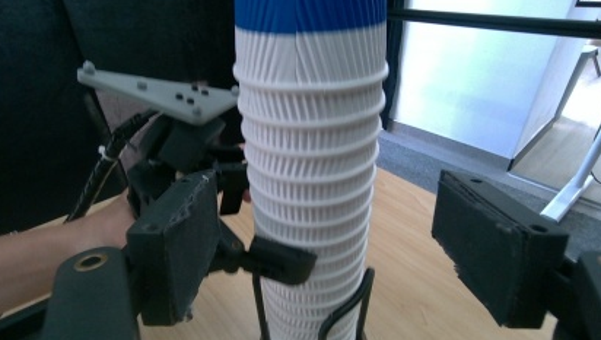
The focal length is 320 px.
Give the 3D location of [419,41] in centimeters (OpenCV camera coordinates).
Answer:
(64.1, -69.3, 170.6)

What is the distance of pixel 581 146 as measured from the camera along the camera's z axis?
71.05 inches

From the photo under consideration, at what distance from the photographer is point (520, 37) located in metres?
1.383

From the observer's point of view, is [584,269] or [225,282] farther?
[225,282]

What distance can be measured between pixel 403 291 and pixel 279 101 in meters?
0.320

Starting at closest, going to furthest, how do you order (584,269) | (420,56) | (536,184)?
(584,269) → (536,184) → (420,56)

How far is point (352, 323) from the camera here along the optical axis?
0.249 m

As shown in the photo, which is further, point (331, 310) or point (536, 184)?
point (536, 184)

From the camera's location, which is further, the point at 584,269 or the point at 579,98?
the point at 579,98

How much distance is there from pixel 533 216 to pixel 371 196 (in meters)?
0.128

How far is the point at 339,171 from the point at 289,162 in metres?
0.025

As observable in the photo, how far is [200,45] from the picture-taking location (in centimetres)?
125.3

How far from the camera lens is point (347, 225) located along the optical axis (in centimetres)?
18.2

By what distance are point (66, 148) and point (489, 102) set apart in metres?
1.855

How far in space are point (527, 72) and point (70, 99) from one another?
6.061 ft

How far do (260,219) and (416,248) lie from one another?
309mm

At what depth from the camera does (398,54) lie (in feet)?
5.877

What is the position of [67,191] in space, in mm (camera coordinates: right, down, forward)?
(-863, 81, 1161)

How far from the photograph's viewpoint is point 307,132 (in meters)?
0.145

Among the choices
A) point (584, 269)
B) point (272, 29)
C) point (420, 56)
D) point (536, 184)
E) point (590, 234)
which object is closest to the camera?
point (584, 269)

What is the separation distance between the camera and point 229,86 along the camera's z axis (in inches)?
55.80

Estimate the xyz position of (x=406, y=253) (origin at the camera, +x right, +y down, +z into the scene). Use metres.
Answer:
(0.141, 0.111, 0.424)

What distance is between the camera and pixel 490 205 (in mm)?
75
